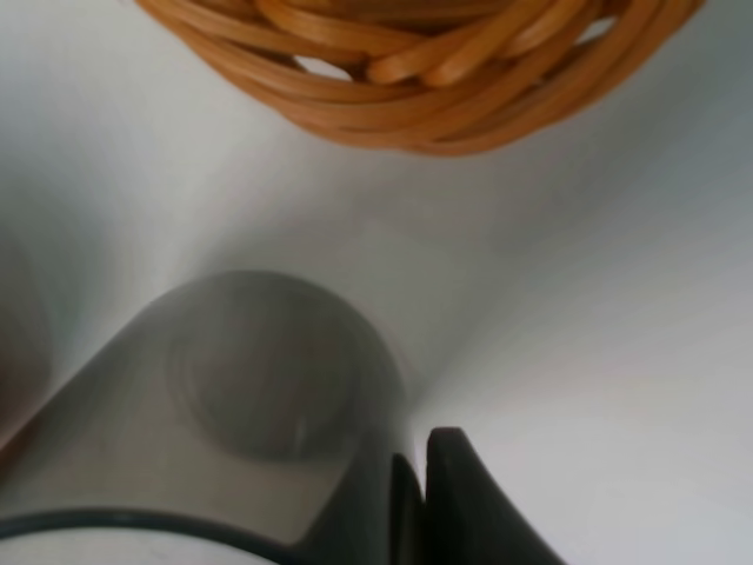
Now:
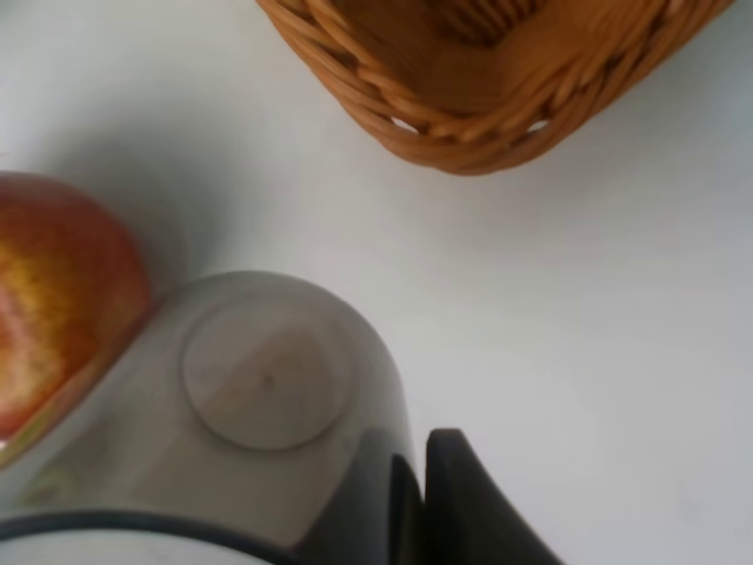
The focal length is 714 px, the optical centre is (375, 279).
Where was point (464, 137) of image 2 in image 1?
[442, 76]
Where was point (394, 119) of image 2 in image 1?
[303, 60]
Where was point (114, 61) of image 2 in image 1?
out of view
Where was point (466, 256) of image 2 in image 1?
[477, 254]
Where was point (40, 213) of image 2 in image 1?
out of view
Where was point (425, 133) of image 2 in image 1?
[362, 78]
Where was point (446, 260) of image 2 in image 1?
[447, 265]
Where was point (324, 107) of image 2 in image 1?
hidden
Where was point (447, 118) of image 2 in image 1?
[407, 41]
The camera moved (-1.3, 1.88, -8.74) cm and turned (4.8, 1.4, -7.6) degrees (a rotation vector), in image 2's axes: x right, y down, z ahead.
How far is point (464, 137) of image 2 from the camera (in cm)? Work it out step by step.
Same point in image 1: (442, 76)
Lens distortion: small
Corrected for the turn = (442, 76) rotated by (-4.8, -1.4, 7.6) degrees = (445, 149)
Parallax in x = 445 - 464 = -19 px
Pixels from centre = 445 - 375 = 70 px
Depth = (focal length * move right - pixels from centre * move ahead) / parallax = (714 * (-1.3) - 70 * (-8.74)) / (-19) = (-928.2 - (-611.8)) / (-19) = -316.4 / (-19) = 16.7 cm
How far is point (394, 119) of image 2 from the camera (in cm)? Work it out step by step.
Same point in image 1: (303, 60)
Lens distortion: small
Corrected for the turn = (303, 60) rotated by (-4.8, -1.4, 7.6) degrees = (312, 115)
Parallax in x = 312 - 394 = -82 px
Pixels from centre = 312 - 375 = -63 px
Depth = (focal length * move right - pixels from centre * move ahead) / parallax = (714 * (-1.3) - (-63) * (-8.74)) / (-82) = (-928.2 - 550.62) / (-82) = -1478.82 / (-82) = 18.0 cm
